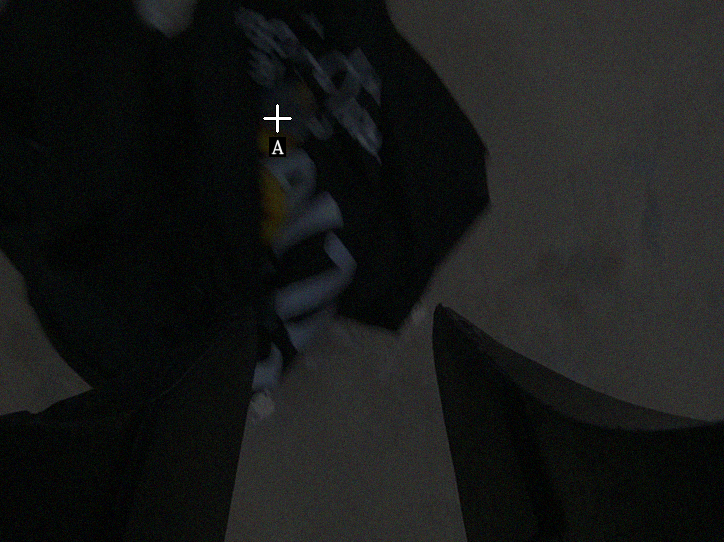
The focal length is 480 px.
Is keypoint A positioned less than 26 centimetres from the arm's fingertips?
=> Yes.
